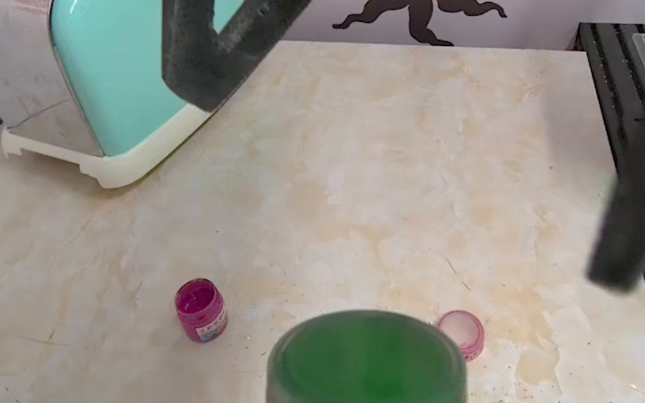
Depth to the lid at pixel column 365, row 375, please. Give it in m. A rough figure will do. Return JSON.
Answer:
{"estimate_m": 0.08}
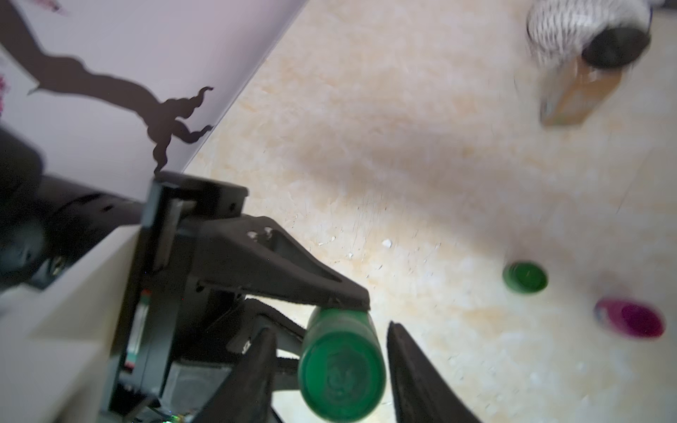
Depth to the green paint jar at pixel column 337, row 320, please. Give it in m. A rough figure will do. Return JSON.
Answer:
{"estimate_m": 0.09}
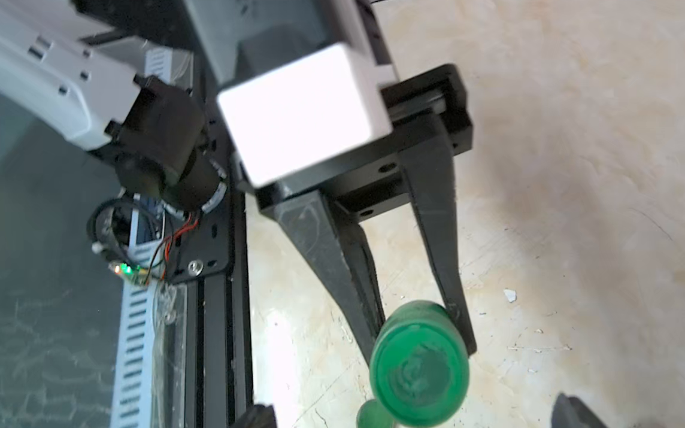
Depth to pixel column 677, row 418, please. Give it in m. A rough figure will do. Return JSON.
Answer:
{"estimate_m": 0.31}
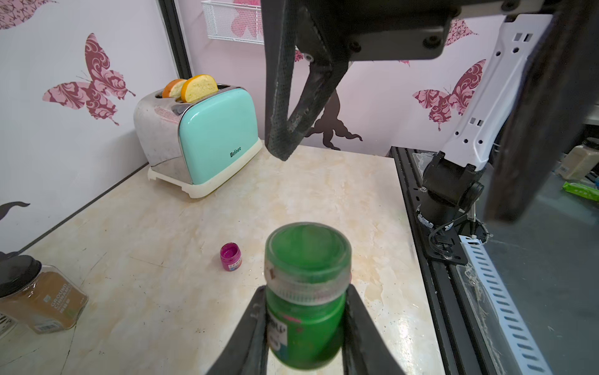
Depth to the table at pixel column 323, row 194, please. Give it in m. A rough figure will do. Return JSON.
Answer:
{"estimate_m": 0.52}
